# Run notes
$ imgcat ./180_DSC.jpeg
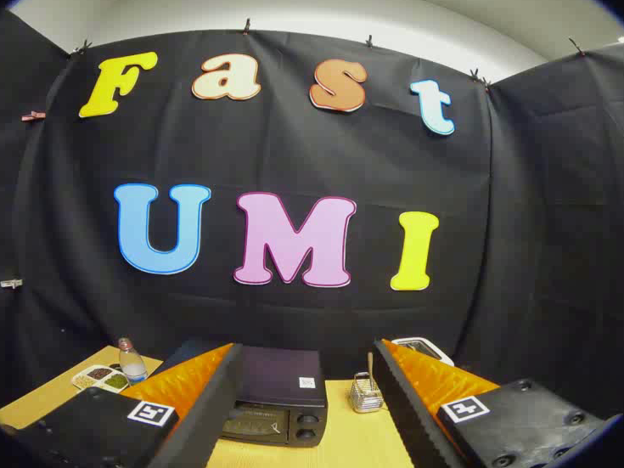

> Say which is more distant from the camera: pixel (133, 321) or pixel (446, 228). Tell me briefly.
Pixel (446, 228), I'd say.
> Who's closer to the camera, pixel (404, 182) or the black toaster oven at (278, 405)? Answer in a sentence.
The black toaster oven at (278, 405) is closer to the camera.
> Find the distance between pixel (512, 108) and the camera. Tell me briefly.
About 34.5 inches from the camera.
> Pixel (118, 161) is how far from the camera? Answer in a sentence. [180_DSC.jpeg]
The camera is 28.3 inches from pixel (118, 161).
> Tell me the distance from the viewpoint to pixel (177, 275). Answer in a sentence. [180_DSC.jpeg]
It's 30.4 inches away.
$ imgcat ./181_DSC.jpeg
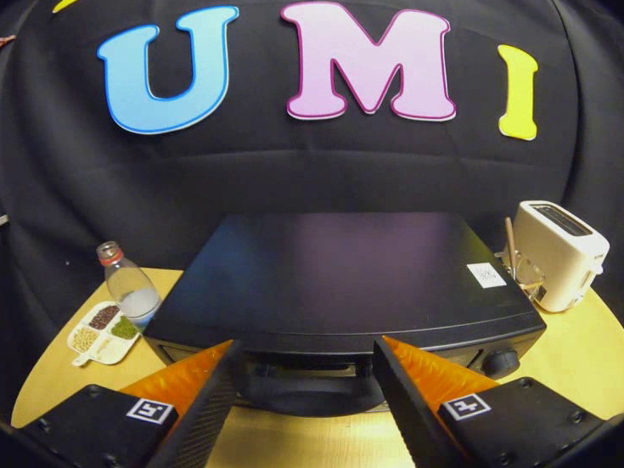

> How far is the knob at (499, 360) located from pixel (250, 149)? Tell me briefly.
Straight line: 21.4 inches.
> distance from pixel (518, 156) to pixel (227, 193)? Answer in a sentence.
That's roughly 28.8 inches.
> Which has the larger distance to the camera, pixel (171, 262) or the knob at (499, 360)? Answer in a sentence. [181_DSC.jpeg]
Pixel (171, 262) lies farther out.
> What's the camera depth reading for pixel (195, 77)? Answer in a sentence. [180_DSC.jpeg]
It's roughly 29.4 inches from the lens.
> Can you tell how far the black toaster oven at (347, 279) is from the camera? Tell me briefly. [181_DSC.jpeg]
Close to 9.1 inches.
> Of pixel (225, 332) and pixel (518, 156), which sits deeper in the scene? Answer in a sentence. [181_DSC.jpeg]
That's pixel (518, 156).
